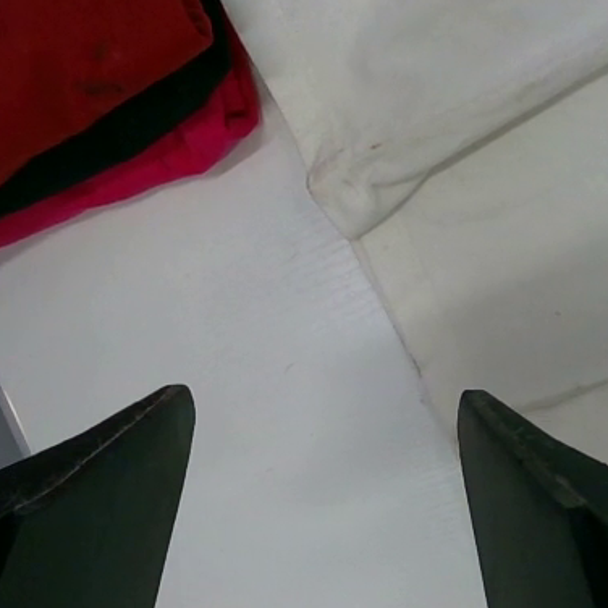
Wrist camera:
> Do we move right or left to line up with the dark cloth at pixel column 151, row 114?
left
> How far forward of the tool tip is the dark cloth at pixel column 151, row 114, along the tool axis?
143 mm
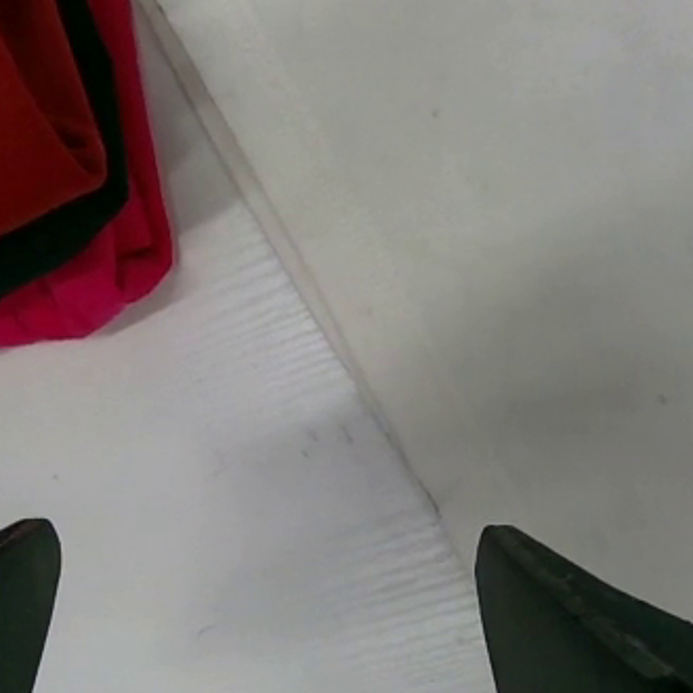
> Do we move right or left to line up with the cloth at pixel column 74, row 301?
left
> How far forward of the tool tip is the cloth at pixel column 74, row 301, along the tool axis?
84 mm
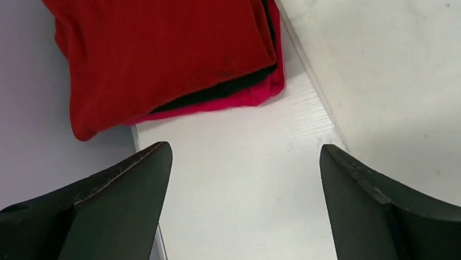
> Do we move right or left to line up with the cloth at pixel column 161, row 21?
left
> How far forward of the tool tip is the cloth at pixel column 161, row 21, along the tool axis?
161 mm
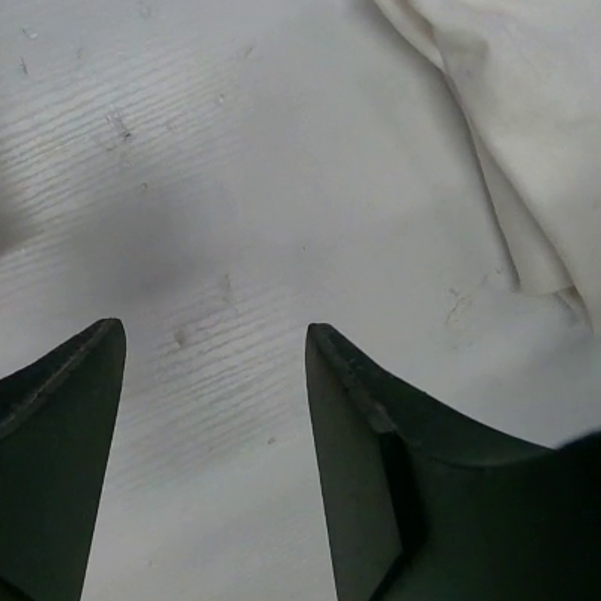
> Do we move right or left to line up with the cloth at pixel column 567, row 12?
right
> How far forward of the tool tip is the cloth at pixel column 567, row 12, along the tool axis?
146 mm
